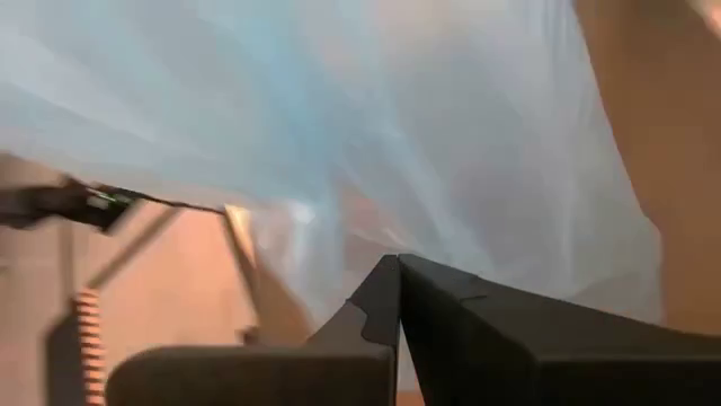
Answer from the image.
[request] How far away from the viewer does pixel (46, 329) sit? Reply in plain English.
[reply] It's roughly 2.21 m from the lens.
[request] How far away from the viewer does pixel (165, 320) sit? Reply in plain English.
[reply] It's roughly 1.74 m from the lens.
[request] How far away from the viewer does pixel (63, 299) sit? Reply in plain English.
[reply] It's roughly 2.22 m from the lens.
[request] How far away from the viewer does pixel (162, 220) sit? Reply in plain English.
[reply] It's roughly 1.97 m from the lens.
